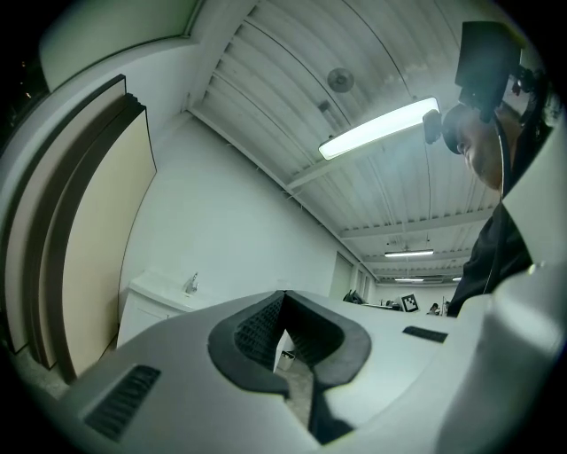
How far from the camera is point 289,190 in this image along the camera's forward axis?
231.3cm

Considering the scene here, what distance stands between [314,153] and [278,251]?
160.3cm

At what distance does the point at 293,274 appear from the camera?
2.328 m

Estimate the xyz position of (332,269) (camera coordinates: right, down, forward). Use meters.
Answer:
(1.232, 1.079, 3.204)

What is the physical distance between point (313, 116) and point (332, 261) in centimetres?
304.9

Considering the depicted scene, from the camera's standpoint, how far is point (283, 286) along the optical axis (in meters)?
1.702

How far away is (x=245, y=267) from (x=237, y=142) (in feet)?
5.901

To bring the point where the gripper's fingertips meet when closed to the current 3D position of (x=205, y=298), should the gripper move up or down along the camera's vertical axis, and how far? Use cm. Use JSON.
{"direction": "down", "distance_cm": 80.4}

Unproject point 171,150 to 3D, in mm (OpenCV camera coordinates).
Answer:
(-1433, -973, 1279)

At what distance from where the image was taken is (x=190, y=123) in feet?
4.756

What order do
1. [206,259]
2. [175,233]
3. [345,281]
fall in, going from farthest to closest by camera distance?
[345,281] → [206,259] → [175,233]

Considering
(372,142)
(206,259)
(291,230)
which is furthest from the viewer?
(291,230)

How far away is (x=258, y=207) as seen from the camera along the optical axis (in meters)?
2.057

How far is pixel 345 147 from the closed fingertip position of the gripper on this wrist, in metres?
1.484

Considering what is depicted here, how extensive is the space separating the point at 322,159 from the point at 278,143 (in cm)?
67.7

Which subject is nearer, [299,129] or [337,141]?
[337,141]

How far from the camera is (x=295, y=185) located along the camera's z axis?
7.112 ft

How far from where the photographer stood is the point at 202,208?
59.68 inches

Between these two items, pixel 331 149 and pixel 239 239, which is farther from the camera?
pixel 239 239

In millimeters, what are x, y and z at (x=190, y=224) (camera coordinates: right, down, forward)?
(-1096, -20, 1403)

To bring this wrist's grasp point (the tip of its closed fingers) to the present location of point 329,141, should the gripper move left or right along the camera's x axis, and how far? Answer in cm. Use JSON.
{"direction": "right", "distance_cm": 44.8}

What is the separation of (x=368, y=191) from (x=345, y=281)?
3104 millimetres

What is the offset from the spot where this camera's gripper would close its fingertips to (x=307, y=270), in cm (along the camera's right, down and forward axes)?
(47.1, 83.4, 247.7)

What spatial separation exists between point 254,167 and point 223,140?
65.8 cm

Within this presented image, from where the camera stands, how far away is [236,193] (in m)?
1.844

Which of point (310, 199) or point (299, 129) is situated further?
point (310, 199)

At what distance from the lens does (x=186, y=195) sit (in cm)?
140.1
